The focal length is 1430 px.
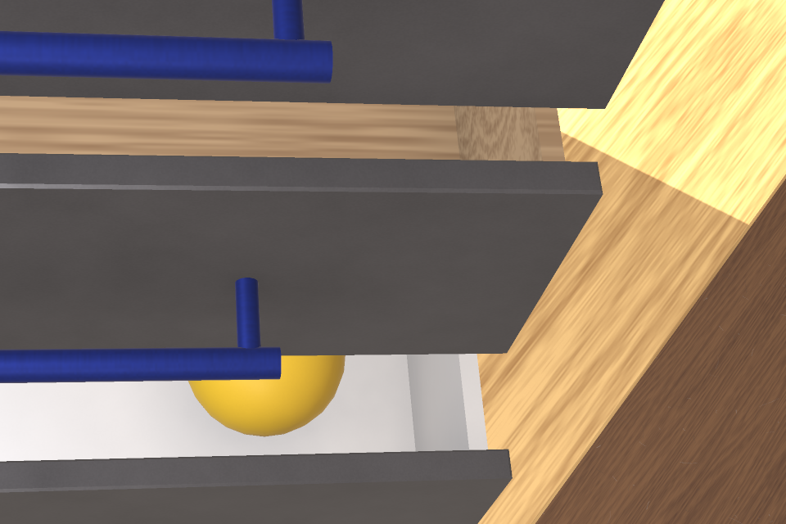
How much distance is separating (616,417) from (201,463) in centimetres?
116.0

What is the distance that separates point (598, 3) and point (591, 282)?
54.5 centimetres

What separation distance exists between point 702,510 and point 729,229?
0.720 meters

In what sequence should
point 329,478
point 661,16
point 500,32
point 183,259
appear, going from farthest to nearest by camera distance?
1. point 661,16
2. point 329,478
3. point 183,259
4. point 500,32

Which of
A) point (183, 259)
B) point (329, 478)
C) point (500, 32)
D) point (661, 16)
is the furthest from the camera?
point (661, 16)

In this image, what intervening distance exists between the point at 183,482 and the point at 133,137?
144 mm

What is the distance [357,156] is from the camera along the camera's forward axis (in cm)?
59.7

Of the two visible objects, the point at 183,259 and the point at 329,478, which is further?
the point at 329,478

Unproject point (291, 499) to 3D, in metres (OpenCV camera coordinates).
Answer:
(-0.040, 0.094, 0.562)

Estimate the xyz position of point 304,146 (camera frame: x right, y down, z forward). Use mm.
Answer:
(-37, -48, 595)

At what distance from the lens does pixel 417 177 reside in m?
0.445

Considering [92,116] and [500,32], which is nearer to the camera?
[500,32]

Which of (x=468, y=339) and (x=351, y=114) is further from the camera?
(x=351, y=114)

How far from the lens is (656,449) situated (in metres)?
1.639

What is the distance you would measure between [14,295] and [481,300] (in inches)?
6.50

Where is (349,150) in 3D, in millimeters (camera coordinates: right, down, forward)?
(-18, -47, 598)

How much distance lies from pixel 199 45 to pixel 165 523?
0.278 m

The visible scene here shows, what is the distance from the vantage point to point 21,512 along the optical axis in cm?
54.9

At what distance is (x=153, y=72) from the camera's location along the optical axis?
1.157ft

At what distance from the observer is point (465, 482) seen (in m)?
0.561

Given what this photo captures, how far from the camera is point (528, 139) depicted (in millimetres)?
503

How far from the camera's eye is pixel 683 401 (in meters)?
1.672

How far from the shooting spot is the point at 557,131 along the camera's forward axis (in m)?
0.492
